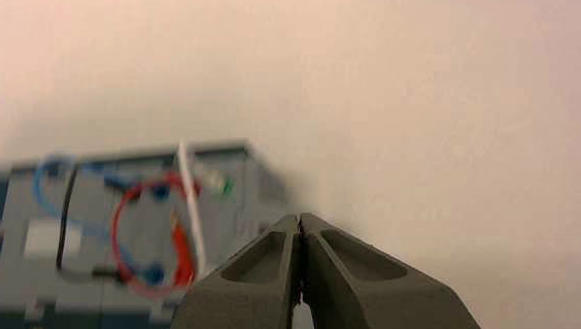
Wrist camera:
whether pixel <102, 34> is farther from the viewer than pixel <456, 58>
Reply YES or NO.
YES.
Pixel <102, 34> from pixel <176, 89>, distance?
Roughly 11.1 centimetres.
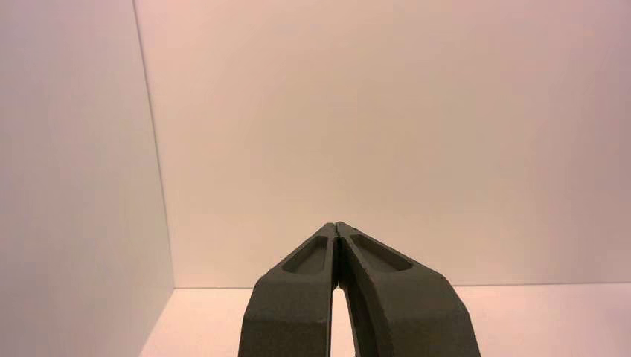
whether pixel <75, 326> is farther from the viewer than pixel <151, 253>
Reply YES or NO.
NO.
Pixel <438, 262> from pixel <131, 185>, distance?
Roughly 50.9 centimetres.
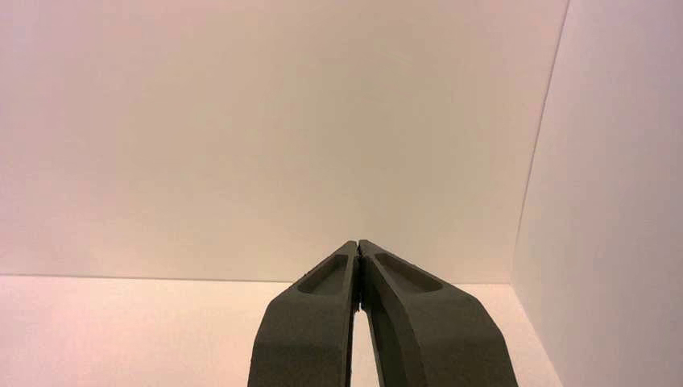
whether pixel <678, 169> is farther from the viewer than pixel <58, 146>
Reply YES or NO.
NO.
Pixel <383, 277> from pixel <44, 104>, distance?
Roughly 59.0 centimetres.
